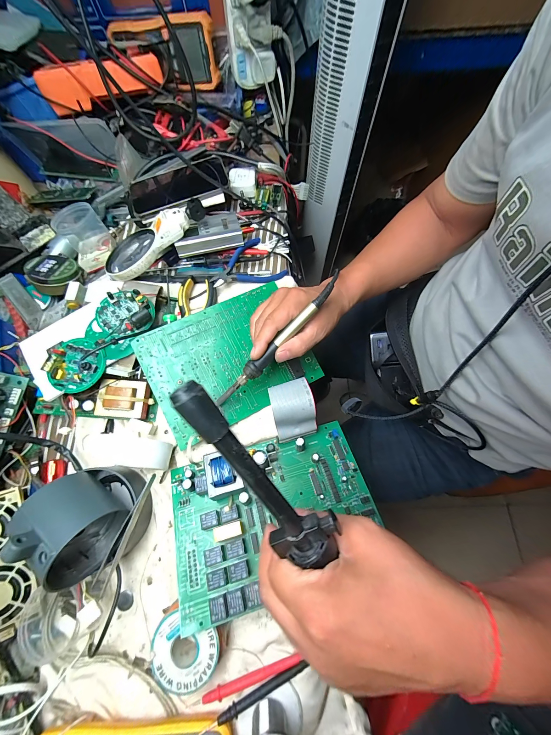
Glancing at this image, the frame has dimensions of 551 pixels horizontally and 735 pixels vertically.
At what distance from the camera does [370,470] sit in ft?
1.506

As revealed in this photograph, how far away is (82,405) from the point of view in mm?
339

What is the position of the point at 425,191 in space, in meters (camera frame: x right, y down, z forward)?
(0.209, -0.244, 0.366)

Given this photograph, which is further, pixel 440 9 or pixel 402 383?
pixel 440 9

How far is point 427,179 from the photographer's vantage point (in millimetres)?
1181

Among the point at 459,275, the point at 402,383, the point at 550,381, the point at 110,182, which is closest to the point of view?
the point at 550,381

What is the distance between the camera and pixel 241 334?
1.229ft

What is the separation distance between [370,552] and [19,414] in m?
0.426

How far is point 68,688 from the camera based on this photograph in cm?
27.2

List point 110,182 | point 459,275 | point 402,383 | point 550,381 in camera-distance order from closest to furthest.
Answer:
1. point 550,381
2. point 459,275
3. point 402,383
4. point 110,182

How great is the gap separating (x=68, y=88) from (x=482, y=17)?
0.787 meters

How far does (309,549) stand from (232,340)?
0.867ft

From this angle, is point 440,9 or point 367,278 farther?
point 440,9

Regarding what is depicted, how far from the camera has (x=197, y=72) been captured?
1.533 ft

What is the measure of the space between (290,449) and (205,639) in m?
0.205

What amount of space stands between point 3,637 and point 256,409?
34.5cm

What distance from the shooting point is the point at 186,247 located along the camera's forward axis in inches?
15.84

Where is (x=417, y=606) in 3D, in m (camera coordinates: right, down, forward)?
(0.078, 0.131, 0.146)

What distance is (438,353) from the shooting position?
334 millimetres

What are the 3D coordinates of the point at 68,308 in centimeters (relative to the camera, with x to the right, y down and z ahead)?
(-30.2, -8.6, 38.5)

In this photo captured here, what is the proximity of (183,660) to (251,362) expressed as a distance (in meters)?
0.313

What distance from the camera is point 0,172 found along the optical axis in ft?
1.367

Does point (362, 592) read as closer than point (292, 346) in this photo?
Yes
